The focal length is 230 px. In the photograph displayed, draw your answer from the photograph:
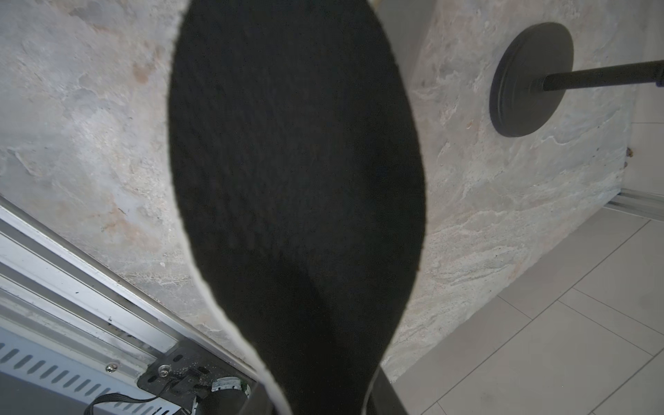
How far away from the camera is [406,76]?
248 mm

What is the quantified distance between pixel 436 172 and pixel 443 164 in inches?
0.54

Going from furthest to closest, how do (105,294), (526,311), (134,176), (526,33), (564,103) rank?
(526,311) → (564,103) → (526,33) → (105,294) → (134,176)

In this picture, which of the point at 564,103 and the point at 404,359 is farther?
the point at 404,359

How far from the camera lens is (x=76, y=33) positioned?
16.1 centimetres

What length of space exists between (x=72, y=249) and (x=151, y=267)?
0.061m

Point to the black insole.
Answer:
(298, 162)

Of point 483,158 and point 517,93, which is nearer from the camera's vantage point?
point 517,93

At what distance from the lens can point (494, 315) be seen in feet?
1.453

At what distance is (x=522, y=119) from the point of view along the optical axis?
11.93 inches

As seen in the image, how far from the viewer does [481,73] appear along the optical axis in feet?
0.908

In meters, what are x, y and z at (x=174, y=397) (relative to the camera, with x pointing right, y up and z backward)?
(-0.178, -0.199, -0.281)

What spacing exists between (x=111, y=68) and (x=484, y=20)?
0.356 metres

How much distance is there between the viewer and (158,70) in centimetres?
18.2

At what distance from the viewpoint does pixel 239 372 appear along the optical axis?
29.6cm

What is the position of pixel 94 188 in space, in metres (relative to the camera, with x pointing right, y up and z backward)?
(-0.189, 0.025, -0.194)

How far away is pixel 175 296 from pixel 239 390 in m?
0.143

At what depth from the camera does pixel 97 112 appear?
17.9 centimetres
